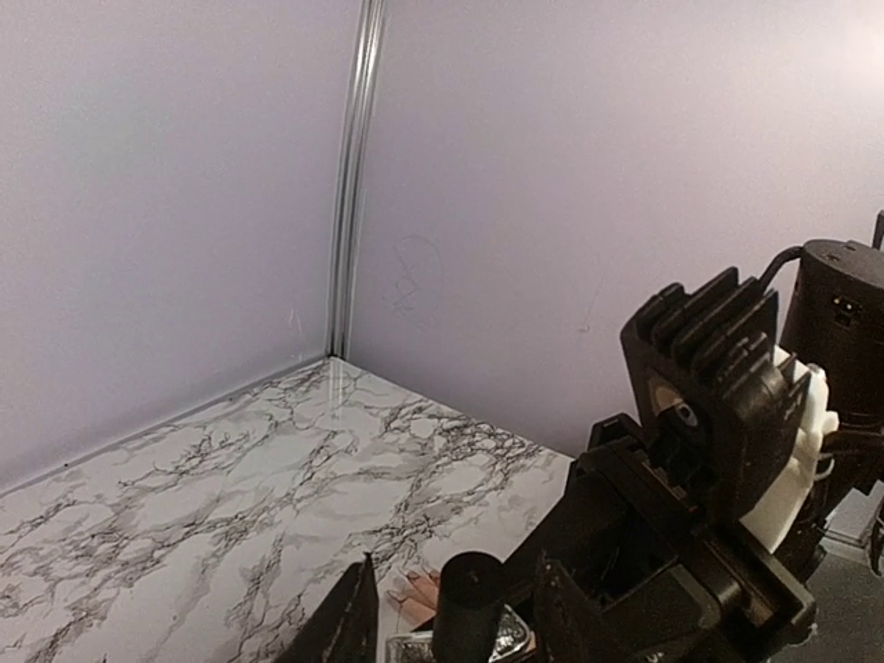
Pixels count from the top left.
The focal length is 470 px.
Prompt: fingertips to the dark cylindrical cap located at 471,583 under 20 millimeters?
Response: yep

